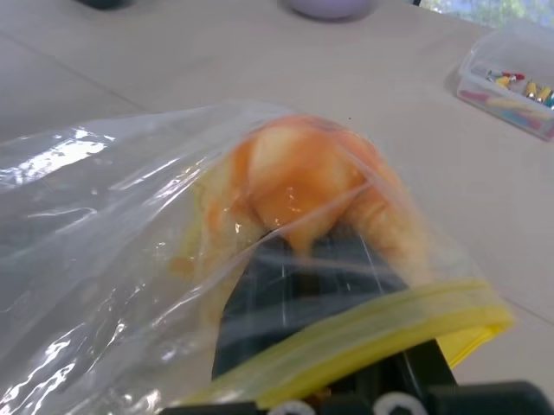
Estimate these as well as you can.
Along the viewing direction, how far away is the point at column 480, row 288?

~10.2cm

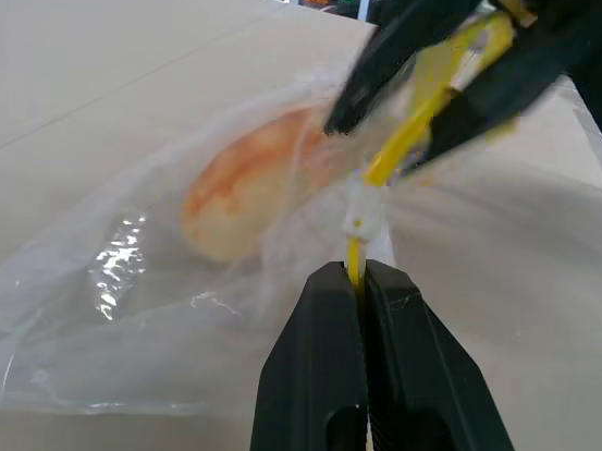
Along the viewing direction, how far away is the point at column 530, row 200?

~27.8cm

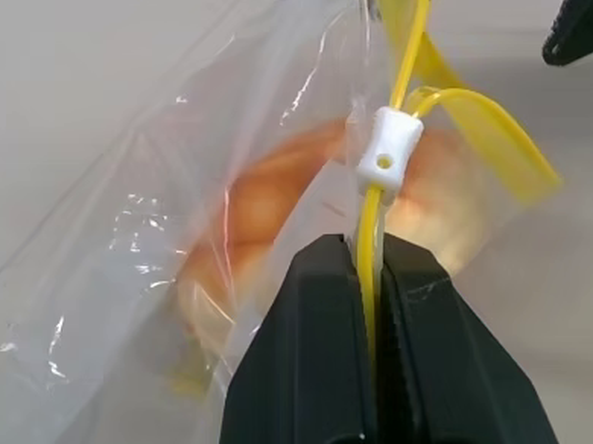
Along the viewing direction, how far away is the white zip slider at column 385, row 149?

~8.8cm

